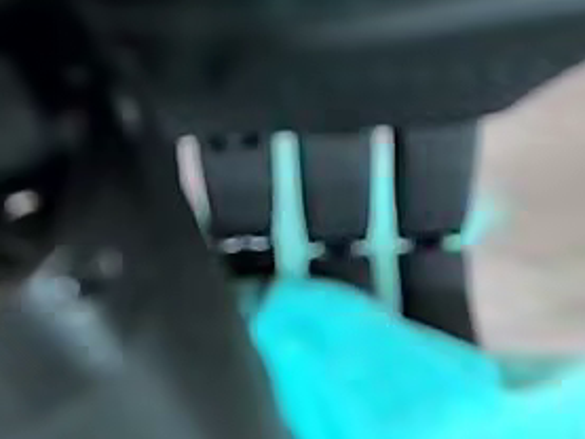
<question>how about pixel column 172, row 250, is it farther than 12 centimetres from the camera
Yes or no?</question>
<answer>No.</answer>
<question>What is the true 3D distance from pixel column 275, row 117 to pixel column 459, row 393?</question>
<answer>Just about 7.5 centimetres.</answer>
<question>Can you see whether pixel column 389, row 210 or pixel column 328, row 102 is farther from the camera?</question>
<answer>Pixel column 389, row 210 is the farther one.</answer>
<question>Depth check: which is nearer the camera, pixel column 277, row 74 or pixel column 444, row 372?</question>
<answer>Pixel column 277, row 74 is nearer the lens.</answer>
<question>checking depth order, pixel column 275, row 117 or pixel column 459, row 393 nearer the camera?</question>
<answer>Pixel column 275, row 117.</answer>
